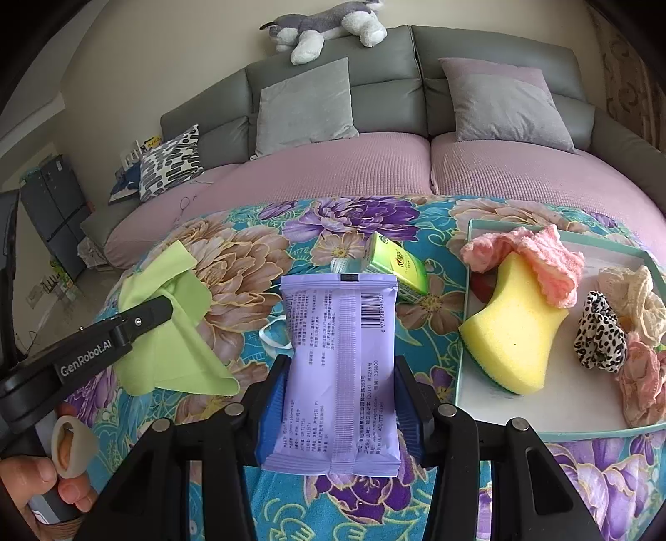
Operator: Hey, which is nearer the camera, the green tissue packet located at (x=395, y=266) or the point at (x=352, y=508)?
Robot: The point at (x=352, y=508)
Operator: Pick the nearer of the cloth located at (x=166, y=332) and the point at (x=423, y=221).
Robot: The cloth located at (x=166, y=332)
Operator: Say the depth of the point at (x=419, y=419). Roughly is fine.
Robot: 3 inches
